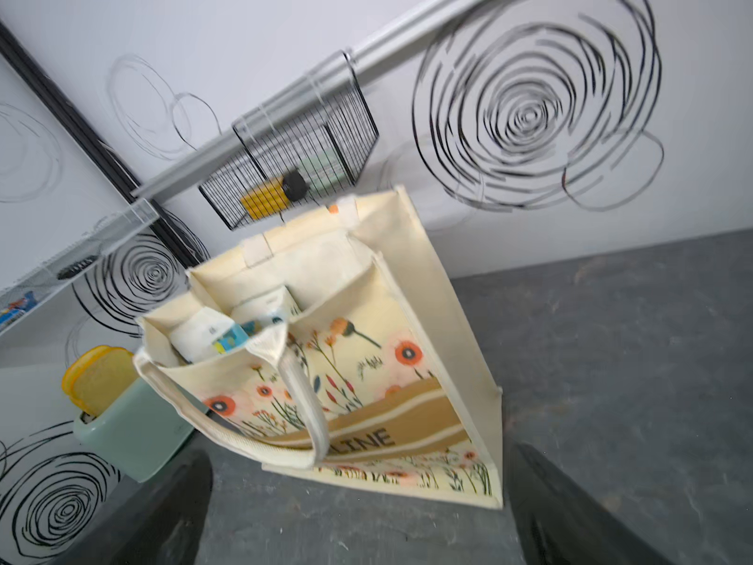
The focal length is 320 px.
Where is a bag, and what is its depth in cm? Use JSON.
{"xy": [359, 397], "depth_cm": 28.7}
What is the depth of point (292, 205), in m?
0.486
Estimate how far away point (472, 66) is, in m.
0.462
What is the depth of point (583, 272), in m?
0.522
